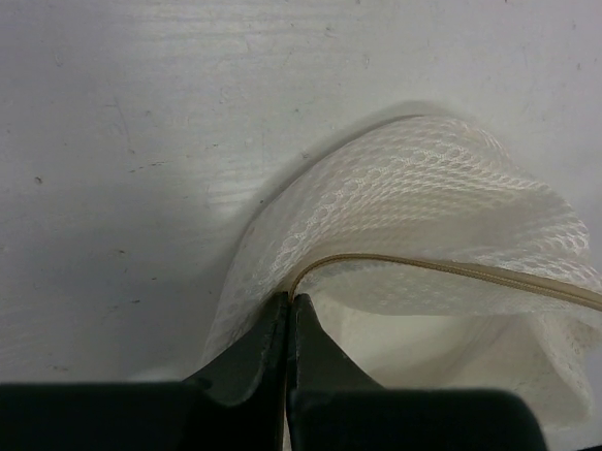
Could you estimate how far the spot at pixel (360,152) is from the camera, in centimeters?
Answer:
14.0 centimeters.
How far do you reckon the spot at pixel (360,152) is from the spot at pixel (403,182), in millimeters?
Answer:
22 millimeters.
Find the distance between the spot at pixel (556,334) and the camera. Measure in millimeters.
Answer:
189 millimeters.
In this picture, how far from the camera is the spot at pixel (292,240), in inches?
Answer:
5.3 inches.
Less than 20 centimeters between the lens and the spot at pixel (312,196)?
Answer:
Yes.
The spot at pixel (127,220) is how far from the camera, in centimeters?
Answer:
11.5 centimeters.
